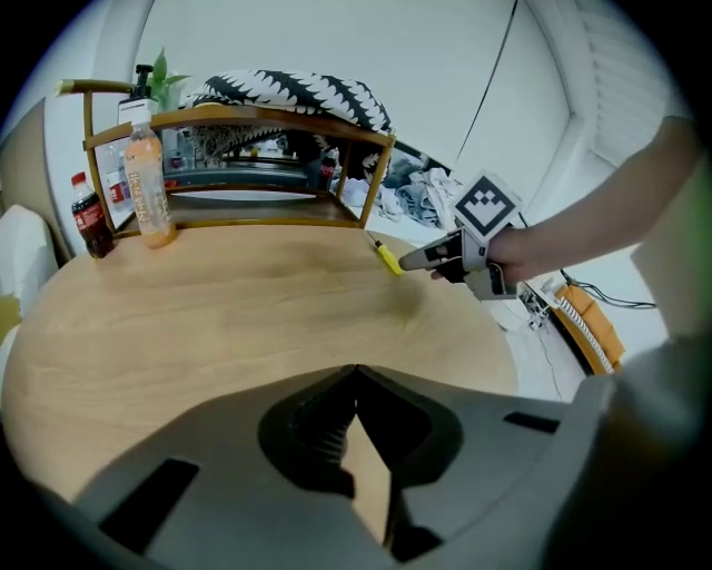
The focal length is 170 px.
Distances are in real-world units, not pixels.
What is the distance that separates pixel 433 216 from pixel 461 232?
834 mm

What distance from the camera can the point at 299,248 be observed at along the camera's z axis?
11.77 inches

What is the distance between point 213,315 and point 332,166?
0.716m

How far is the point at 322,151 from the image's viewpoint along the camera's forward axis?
1.639 feet

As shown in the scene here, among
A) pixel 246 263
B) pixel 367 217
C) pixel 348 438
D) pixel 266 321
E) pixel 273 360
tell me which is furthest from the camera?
pixel 367 217

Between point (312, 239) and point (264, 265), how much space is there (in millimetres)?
122

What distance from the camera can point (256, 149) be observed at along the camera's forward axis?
3.491 ft

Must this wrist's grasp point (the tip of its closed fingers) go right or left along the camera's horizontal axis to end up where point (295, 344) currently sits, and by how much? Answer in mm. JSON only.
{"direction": "left", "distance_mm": 75}

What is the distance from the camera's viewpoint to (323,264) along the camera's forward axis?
285mm

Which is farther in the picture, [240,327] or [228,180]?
[228,180]

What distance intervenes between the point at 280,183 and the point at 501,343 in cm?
105.3

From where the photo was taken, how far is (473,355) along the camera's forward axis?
0.748 ft

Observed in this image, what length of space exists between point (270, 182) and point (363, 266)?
0.780 metres

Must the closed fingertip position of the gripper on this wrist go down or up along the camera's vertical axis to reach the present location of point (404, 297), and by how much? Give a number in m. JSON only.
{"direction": "up", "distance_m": 0.032}

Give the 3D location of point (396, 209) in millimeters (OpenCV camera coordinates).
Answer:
(204, -386, 803)

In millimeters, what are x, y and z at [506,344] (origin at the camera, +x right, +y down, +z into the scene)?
(312, 124, 270)

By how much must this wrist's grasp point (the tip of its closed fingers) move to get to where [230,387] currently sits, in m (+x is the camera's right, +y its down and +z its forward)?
(-0.123, 0.041, 0.009)

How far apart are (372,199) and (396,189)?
2.495 feet

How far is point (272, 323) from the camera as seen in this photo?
0.181m

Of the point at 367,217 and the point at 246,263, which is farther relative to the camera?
the point at 367,217

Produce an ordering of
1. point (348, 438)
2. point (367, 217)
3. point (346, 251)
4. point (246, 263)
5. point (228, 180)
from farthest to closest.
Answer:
point (228, 180), point (367, 217), point (346, 251), point (246, 263), point (348, 438)

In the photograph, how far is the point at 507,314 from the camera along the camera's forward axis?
1.000m

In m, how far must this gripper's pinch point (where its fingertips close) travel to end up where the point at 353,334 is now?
0.094

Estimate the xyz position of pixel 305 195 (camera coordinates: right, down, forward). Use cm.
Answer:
(-19.7, -34.8, 58.9)

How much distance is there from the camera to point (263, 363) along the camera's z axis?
14.6 centimetres

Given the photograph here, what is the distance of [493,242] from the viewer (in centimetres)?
17.2

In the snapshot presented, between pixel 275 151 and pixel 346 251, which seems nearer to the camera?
pixel 346 251
